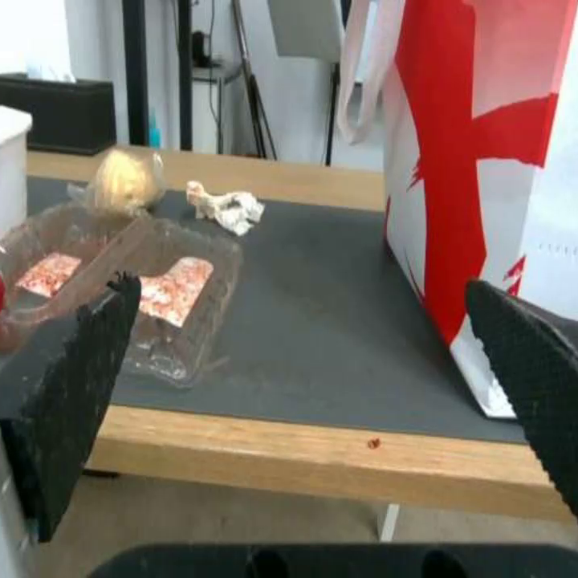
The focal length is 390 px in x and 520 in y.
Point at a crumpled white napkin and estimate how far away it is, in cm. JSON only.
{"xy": [225, 208], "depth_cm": 52.9}
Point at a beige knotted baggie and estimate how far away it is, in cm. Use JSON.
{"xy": [121, 182], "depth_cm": 48.6}
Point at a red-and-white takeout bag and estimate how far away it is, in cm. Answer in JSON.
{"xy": [528, 161], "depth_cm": 24.1}
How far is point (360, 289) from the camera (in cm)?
41.5
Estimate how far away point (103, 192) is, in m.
0.48
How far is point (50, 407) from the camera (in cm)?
7.6
